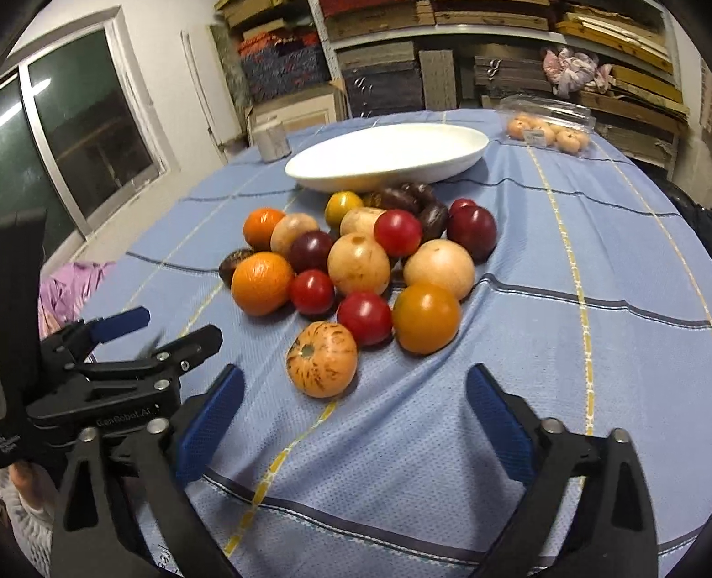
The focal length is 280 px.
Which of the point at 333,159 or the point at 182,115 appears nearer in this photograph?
the point at 333,159

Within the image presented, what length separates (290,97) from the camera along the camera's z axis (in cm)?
126.3

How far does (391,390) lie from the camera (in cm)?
13.8

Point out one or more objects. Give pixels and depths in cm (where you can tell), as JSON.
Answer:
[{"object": "purple cloth", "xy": [68, 288]}, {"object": "striped orange fruit", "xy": [322, 358], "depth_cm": 13.5}]

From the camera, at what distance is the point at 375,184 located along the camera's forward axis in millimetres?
243

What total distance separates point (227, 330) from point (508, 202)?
28.3cm

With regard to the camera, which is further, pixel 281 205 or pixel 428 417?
pixel 281 205

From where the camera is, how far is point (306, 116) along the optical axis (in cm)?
127.2

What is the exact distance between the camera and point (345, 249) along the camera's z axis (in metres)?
0.175

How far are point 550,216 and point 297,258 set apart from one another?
23.5cm

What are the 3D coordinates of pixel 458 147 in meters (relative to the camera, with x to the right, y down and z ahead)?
(0.141, -0.194, 0.333)

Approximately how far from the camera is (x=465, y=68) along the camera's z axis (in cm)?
101.1

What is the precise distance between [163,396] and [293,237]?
0.518 feet

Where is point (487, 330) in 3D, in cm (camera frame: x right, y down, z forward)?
(8.0, 2.5, 15.6)

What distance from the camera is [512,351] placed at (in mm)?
142

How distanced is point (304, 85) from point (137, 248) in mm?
1406

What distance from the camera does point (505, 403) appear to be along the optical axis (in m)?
0.077
